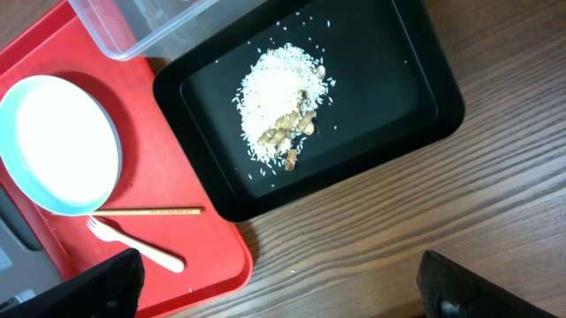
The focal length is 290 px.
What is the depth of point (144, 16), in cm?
32.0
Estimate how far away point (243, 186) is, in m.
0.349
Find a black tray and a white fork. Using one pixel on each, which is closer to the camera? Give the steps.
Black tray: pixel (395, 110), depth ≈ 29.8 cm
White fork: pixel (104, 232), depth ≈ 40.6 cm
Comparison: 29.8 < 40.6
Closer: black tray
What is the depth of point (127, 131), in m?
0.364
